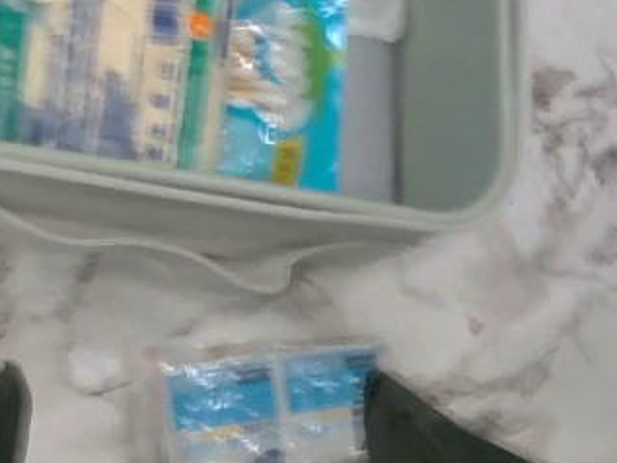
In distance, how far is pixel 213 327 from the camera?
31.2 centimetres

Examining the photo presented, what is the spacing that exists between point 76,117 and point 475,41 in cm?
16.0

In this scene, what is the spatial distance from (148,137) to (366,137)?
111 millimetres

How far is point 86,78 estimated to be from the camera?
0.921 ft

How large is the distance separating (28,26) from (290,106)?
0.106 m

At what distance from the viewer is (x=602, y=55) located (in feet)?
1.455

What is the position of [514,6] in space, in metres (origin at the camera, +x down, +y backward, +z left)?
(-0.085, -0.309, -0.077)

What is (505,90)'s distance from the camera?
0.299 m

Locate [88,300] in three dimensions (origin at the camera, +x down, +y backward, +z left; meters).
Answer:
(0.027, -0.292, 0.087)

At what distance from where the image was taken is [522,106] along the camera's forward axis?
0.978 feet

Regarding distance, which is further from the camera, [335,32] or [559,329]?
[559,329]

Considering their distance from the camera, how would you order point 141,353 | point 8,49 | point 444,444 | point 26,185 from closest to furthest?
point 444,444, point 26,185, point 8,49, point 141,353

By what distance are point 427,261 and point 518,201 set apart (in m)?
0.065

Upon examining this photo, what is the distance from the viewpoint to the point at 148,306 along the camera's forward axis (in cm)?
30.2

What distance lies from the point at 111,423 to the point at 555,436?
217 millimetres

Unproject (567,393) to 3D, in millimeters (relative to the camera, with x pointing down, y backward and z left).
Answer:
(81, -387, -126)

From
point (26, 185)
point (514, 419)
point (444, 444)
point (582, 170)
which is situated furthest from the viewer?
point (582, 170)

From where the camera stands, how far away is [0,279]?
279mm

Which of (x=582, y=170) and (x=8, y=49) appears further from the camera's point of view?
(x=582, y=170)

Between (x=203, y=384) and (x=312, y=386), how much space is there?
0.047 metres

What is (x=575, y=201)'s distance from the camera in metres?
0.413

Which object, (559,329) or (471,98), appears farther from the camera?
(559,329)

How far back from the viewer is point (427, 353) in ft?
1.167
